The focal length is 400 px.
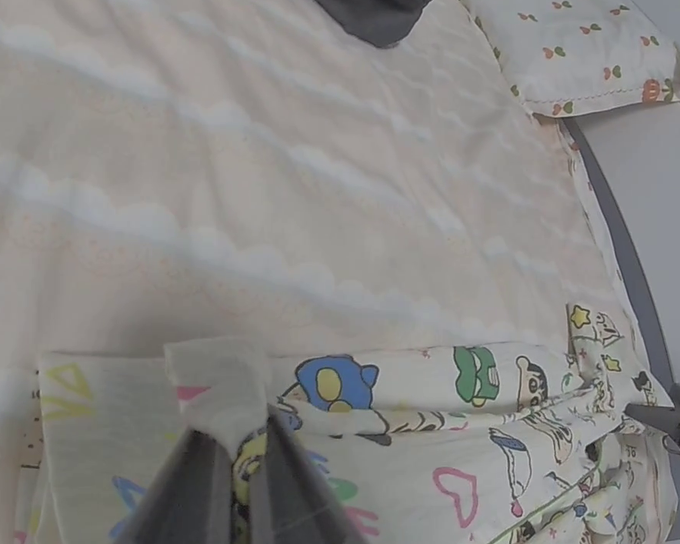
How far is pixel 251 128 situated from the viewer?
20.1cm

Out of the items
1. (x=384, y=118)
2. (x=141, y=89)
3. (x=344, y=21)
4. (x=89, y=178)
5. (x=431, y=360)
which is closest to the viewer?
(x=89, y=178)

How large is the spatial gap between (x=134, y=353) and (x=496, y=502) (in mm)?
200

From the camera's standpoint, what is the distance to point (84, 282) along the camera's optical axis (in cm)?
12.6

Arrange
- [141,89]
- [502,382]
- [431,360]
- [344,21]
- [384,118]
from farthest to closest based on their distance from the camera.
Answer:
[344,21]
[384,118]
[502,382]
[431,360]
[141,89]

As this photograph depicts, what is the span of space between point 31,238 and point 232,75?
154 mm

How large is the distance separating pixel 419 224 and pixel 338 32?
0.200 m

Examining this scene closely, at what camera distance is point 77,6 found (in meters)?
0.153

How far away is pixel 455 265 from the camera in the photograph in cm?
28.3

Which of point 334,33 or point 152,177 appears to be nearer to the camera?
point 152,177

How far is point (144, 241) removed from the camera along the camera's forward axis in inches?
5.77

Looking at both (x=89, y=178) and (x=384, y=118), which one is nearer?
(x=89, y=178)

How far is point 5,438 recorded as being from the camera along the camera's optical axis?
9.4 centimetres

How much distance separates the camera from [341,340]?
0.196m

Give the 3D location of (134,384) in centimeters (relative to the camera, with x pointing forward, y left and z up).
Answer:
(11.7, 6.4, -3.8)

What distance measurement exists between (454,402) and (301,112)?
0.192m

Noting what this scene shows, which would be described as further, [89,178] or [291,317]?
[291,317]

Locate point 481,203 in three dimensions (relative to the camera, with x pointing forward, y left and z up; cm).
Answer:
(35.7, -12.9, 5.8)

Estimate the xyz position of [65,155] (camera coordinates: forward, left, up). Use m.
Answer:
(0.132, 0.111, 0.045)

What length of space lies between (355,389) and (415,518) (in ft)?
0.208

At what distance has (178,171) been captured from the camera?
0.166 meters

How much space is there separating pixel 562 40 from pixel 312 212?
2.378 ft

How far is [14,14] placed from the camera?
12.7 cm
